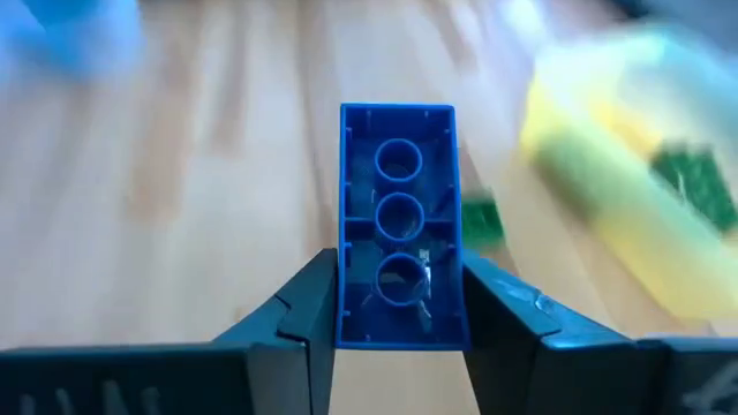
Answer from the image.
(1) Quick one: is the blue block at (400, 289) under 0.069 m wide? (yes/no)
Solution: yes
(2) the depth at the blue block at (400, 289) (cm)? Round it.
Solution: approximately 10 cm
